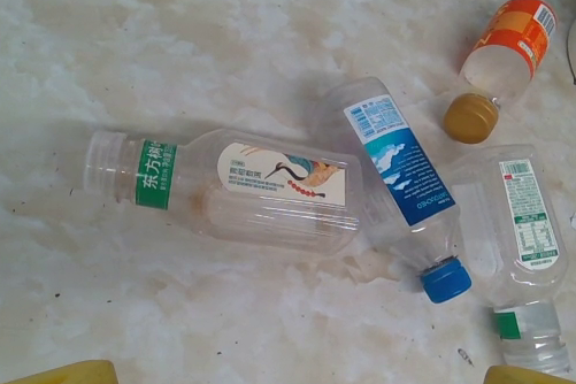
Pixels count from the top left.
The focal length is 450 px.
Which side of the blue-capped bottle at <411, 210> do I nudge, left or right, so it ends up farther from the middle of the image?
left
After a vertical flip (top swapped with bottom), which half of the image would the blue-capped bottle at <411, 210> be in, right or left?
right
